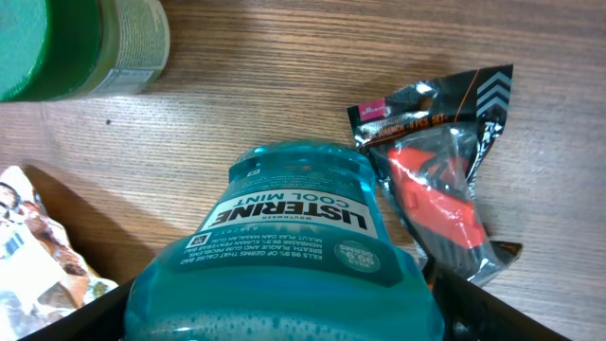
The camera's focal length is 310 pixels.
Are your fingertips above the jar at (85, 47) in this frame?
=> no
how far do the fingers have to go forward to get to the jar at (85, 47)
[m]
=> 0.045 meters
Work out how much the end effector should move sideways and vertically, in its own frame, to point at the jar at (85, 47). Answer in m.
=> left: 0.077 meters / up: 0.066 meters
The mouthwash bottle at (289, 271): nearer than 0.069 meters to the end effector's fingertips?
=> yes
